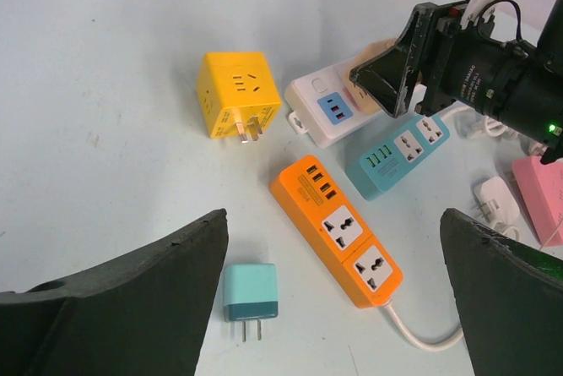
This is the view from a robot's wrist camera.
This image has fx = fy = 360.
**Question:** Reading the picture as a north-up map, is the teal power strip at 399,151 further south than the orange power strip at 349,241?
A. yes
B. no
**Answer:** B.

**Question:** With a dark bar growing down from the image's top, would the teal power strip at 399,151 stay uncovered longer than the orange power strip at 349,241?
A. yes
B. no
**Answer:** B.

